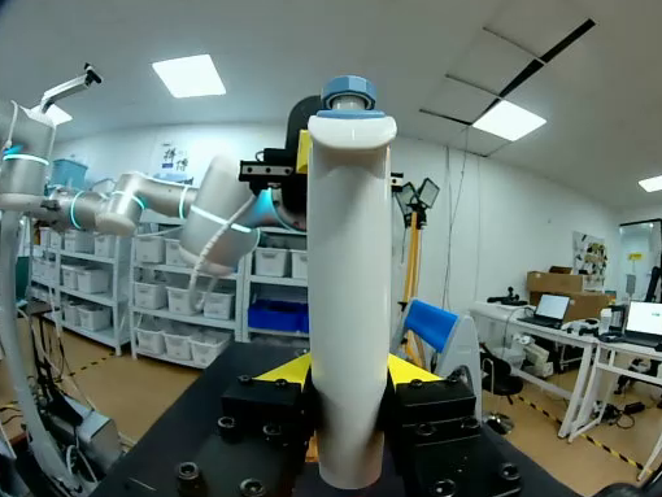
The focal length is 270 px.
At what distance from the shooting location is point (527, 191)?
9.812 ft

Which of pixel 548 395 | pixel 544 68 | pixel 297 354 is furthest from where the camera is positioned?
pixel 548 395

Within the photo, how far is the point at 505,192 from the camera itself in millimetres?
2957

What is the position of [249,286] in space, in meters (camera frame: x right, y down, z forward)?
(-0.673, 0.306, 2.185)

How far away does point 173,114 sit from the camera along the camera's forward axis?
255.4cm

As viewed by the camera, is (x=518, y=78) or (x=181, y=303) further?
(x=181, y=303)

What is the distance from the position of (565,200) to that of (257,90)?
445.7 centimetres

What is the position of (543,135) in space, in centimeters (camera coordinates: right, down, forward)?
(224.8, -125.3, 210.4)

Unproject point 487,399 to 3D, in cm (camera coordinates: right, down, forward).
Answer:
(135.7, 132.8, 185.4)

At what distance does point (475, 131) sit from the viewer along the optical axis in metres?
2.479

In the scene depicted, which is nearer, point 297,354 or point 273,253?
point 297,354

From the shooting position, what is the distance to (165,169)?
8.825 feet

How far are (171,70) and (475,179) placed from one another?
136.45 inches

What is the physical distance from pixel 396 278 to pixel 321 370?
278.8 cm

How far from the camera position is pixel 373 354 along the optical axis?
73mm

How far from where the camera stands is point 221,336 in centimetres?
228.3

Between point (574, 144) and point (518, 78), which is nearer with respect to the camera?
point (518, 78)

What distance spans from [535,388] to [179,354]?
3.382 meters

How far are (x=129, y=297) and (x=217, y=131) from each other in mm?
2018

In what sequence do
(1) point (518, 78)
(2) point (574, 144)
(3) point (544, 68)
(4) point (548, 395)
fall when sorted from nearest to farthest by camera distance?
(3) point (544, 68), (1) point (518, 78), (4) point (548, 395), (2) point (574, 144)

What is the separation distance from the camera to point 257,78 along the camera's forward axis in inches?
80.63

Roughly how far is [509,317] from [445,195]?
5.105 feet

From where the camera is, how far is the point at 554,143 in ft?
7.090
